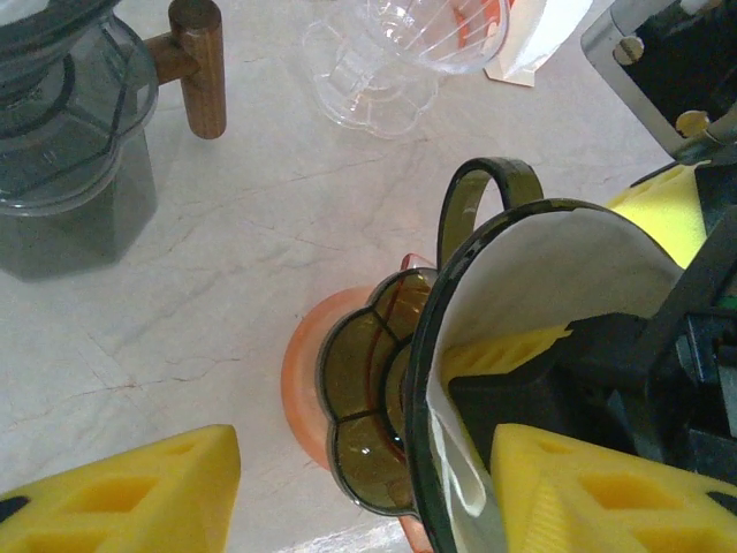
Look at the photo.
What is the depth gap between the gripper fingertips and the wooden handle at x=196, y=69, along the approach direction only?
About 5.4 inches.
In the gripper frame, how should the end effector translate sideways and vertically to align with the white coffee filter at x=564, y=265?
You'd move 2.2 inches right and 0.8 inches up.
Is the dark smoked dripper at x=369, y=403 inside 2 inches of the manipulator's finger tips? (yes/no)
no
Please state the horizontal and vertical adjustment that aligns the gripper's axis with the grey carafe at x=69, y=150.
Move the gripper 3.6 inches left and 1.9 inches up.
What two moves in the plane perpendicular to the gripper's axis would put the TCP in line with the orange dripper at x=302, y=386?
Go 1.3 inches left and 3.4 inches down.
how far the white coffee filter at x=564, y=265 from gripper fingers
Distance is 2.9 inches.
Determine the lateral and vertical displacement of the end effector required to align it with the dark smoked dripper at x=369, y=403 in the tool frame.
It's 0.1 inches right and 1.6 inches down.
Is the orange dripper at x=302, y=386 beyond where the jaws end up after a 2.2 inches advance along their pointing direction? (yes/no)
yes
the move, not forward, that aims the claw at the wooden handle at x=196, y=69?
Just 2.7 inches left and 2.7 inches up.
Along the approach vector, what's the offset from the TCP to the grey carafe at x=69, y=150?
Close to 2.9 inches.
